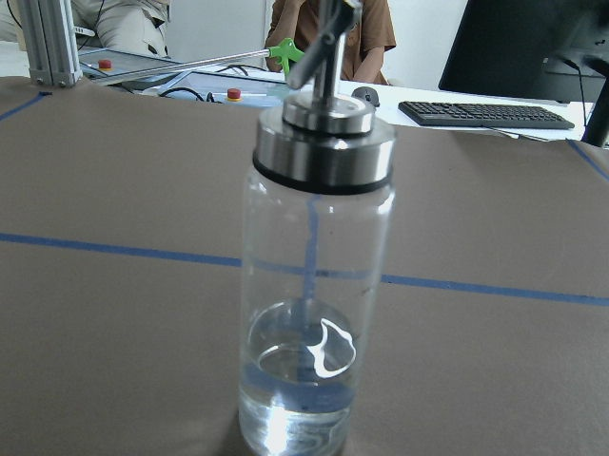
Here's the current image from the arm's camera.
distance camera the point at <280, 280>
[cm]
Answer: 16.6 cm.
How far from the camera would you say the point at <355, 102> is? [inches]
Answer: 6.2 in.
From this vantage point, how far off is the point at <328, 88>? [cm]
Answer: 15.1 cm.
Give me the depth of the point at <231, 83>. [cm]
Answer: 107.0 cm.
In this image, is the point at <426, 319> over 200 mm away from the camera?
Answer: Yes.
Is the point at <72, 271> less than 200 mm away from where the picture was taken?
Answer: No.
